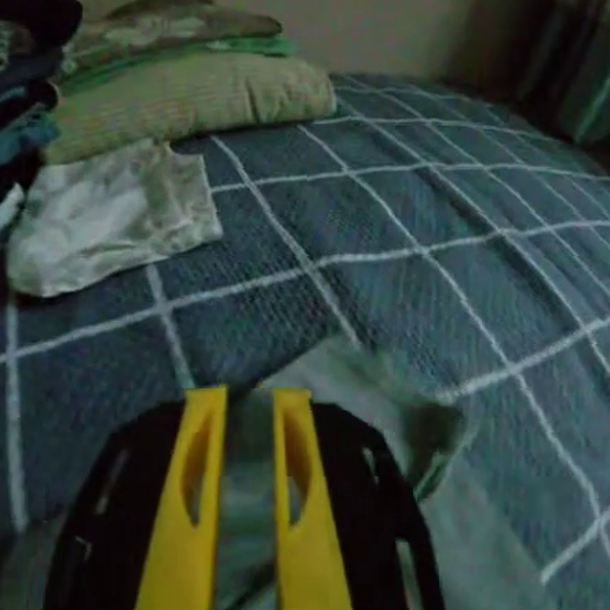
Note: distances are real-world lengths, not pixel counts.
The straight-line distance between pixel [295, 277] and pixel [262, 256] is 5.7cm.
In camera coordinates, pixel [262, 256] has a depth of 52.6cm.
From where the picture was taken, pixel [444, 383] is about 43.0cm away.
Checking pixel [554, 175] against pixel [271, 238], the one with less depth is pixel [271, 238].
